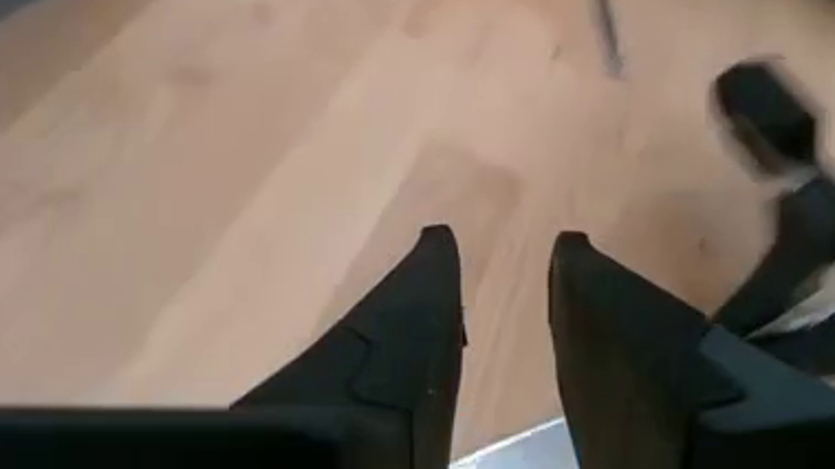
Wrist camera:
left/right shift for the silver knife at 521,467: 0.6 inches right
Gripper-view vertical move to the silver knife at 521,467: down
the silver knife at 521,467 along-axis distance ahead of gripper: 3.7 inches
